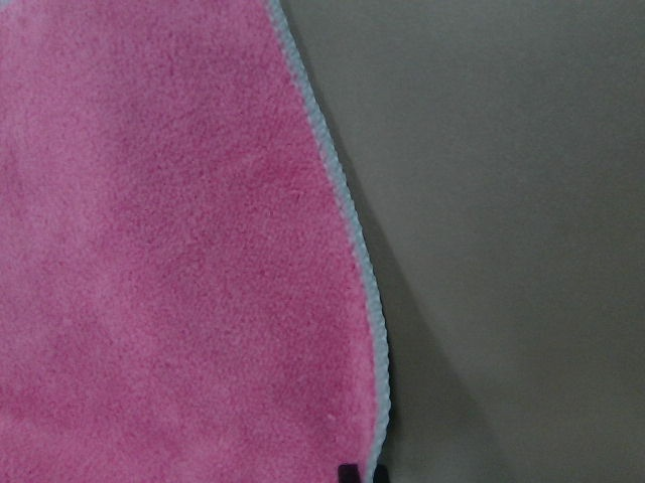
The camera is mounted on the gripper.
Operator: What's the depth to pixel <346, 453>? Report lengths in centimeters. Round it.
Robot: Close to 16 cm.
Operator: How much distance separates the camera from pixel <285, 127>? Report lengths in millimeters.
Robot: Roughly 162 mm.
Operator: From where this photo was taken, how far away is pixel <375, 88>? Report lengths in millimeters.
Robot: Pixel <375, 88> sits about 153 mm away.
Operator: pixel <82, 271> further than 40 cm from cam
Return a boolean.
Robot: False
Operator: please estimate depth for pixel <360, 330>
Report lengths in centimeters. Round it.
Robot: Somewhere near 16 cm.
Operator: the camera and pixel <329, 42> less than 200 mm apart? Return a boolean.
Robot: True
